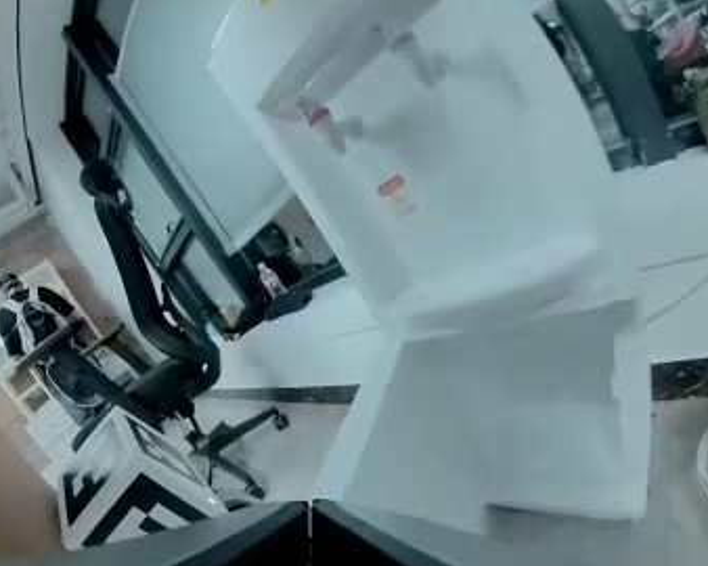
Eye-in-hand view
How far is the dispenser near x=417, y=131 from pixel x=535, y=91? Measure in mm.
About 114 millimeters apart.
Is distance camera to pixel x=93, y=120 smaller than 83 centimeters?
no
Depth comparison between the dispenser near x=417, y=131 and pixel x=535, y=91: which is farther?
Probably the dispenser near x=417, y=131.
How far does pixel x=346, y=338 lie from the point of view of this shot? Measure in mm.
Pixel x=346, y=338 sits about 954 millimeters away.
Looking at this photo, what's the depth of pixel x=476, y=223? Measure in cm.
Roughly 32.1 centimeters.
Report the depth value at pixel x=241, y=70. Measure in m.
0.327 meters, roughly.
